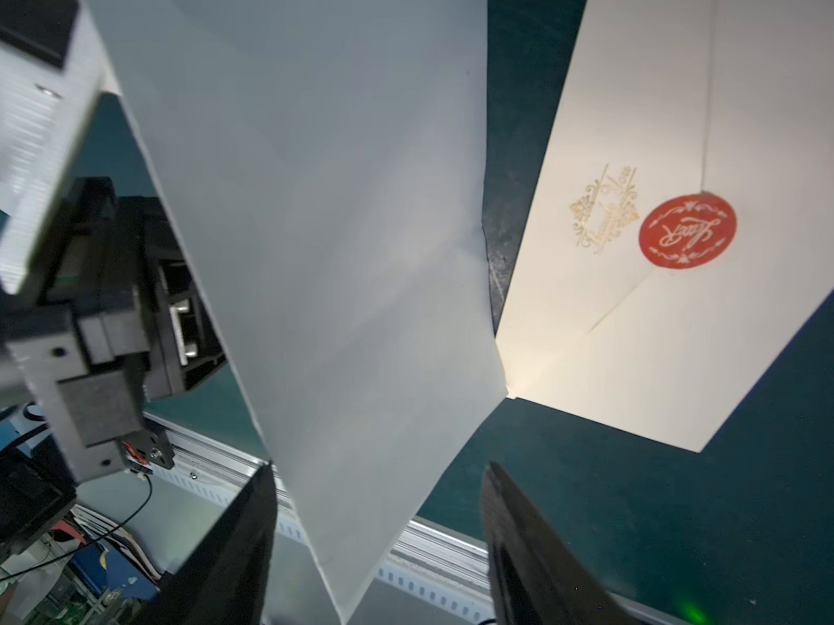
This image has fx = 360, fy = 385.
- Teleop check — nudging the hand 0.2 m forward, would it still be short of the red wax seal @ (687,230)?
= no
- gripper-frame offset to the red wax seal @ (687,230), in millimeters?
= 124 to the right, 44 up, 74 forward
